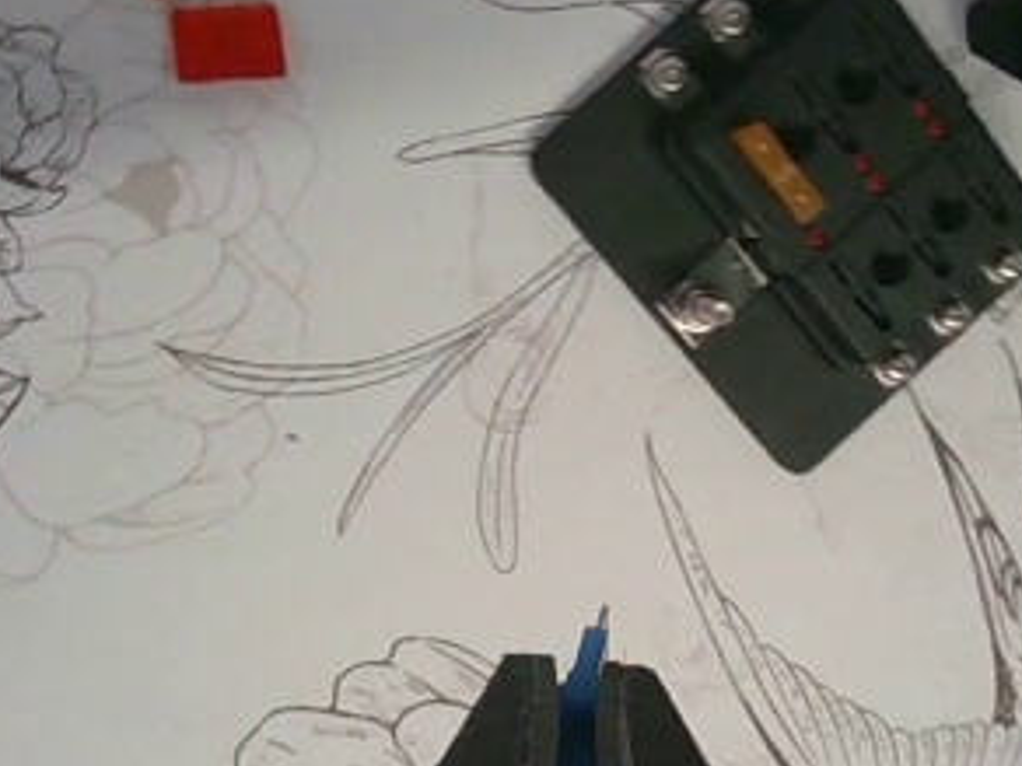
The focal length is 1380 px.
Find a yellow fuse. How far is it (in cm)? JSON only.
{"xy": [757, 141], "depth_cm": 23.6}
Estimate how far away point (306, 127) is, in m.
0.25
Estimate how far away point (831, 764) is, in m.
0.31
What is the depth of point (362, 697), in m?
0.28
